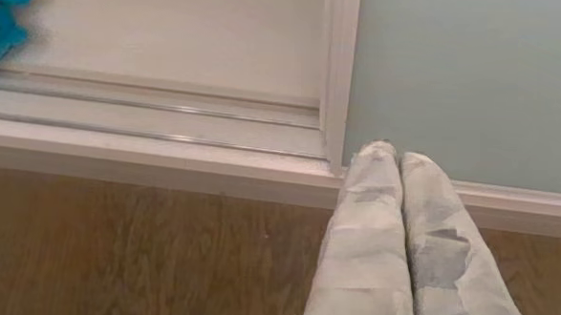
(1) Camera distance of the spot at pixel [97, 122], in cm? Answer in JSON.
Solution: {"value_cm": 77.9}
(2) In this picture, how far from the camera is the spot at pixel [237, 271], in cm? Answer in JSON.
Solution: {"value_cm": 75.2}
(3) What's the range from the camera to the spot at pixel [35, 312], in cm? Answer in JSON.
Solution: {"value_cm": 73.1}
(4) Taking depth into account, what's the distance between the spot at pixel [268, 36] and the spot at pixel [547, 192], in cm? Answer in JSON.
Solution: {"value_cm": 40.7}
